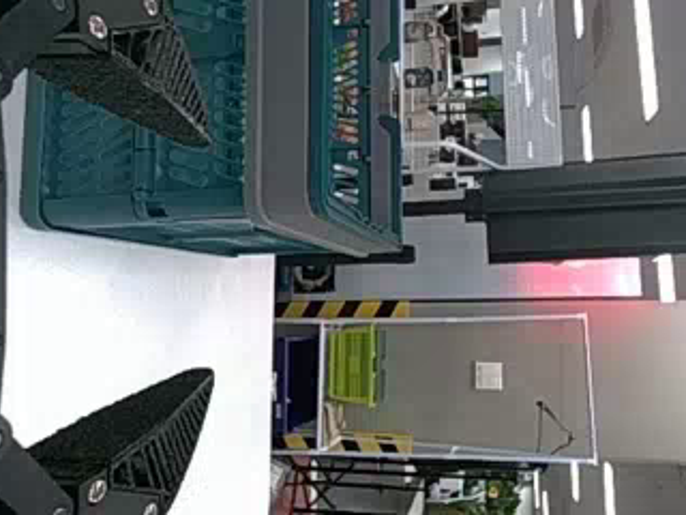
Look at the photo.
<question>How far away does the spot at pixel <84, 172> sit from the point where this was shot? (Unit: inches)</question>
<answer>about 15.0in</answer>
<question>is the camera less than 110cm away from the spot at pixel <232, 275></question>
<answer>yes</answer>
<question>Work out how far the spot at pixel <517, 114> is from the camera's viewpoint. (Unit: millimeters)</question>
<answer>about 1665mm</answer>
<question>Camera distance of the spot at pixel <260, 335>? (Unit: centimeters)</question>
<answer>about 74.5cm</answer>
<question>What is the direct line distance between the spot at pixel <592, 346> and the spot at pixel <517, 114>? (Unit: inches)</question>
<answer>about 43.4in</answer>
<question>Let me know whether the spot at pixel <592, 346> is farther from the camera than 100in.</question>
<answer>no</answer>
